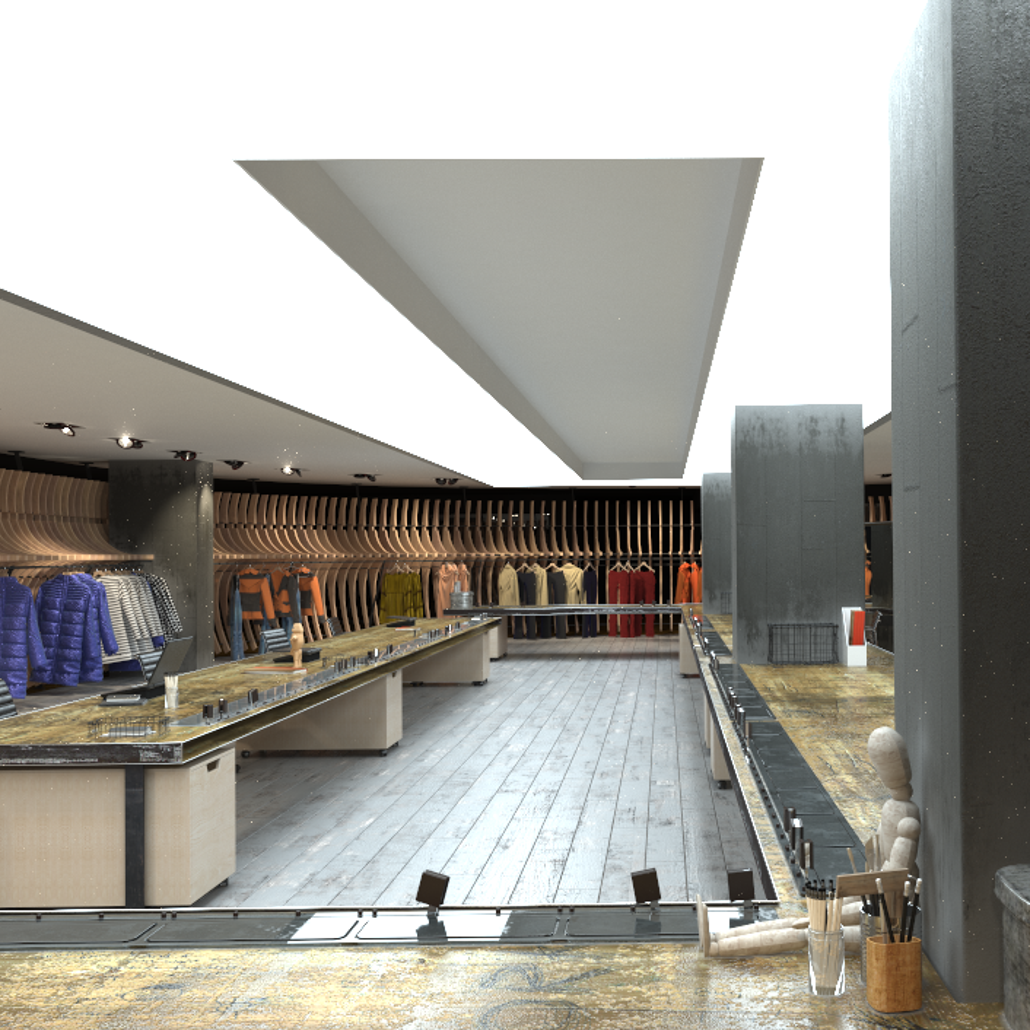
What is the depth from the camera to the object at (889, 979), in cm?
217.4
